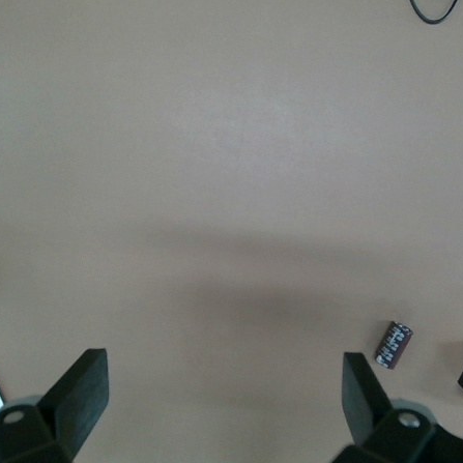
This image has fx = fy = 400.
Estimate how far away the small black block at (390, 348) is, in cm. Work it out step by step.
Physical size ≈ 6.6 cm
Edge pixels: (382, 366), (403, 324)
Size in the image = √((403 - 382)² + (366 - 324)²) = 47 px
Distance from the camera = focal length · physical size / size in the image = 400 · 6.6 / 47 = 56.2 cm
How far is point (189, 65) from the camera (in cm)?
55.3
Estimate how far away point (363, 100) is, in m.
0.552
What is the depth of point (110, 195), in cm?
57.4
